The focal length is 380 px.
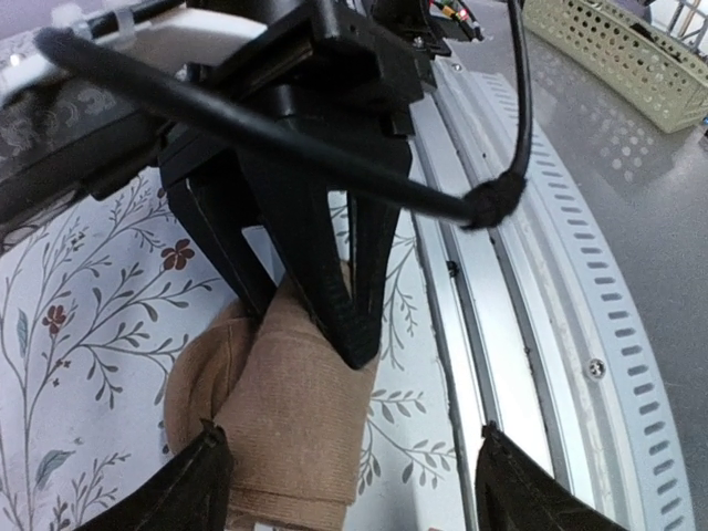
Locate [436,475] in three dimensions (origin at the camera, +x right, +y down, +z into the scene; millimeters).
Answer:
(33, 83, 127)

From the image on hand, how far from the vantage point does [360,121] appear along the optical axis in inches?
4.20

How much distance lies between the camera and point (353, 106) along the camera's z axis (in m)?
0.103

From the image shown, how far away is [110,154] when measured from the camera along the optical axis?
0.208 ft

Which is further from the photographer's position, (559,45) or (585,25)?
(559,45)

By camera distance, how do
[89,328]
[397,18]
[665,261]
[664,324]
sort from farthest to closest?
[397,18], [665,261], [664,324], [89,328]

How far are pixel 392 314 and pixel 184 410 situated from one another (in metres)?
0.096

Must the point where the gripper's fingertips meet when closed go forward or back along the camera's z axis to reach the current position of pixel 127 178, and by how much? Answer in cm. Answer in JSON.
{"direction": "back", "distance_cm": 2.1}

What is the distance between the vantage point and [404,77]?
0.098 metres

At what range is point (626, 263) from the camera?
19.6cm

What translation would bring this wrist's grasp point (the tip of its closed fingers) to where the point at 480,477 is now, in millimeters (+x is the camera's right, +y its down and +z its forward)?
(35, 8, -6)

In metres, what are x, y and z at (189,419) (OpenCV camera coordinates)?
(-0.057, 0.056, 0.117)

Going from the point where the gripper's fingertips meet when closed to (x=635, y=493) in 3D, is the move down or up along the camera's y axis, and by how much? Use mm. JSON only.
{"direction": "down", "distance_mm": 57}

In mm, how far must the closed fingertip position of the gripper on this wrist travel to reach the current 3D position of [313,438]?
11

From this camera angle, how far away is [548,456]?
0.432ft

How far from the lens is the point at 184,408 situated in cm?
11.7

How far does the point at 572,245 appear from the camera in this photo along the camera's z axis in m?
0.199

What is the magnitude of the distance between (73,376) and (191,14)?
0.498 ft

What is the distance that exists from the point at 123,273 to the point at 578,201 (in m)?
0.277

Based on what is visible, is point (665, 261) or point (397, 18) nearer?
point (665, 261)

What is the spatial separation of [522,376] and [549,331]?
30 millimetres

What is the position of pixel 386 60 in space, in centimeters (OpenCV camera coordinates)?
(1.0, -5.3, 9.0)

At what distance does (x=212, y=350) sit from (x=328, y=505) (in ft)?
0.236

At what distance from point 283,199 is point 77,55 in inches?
2.38

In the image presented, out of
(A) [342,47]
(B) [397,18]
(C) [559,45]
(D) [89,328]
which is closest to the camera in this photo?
(A) [342,47]

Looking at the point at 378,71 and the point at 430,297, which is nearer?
the point at 378,71

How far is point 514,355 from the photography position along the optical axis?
15.8 centimetres
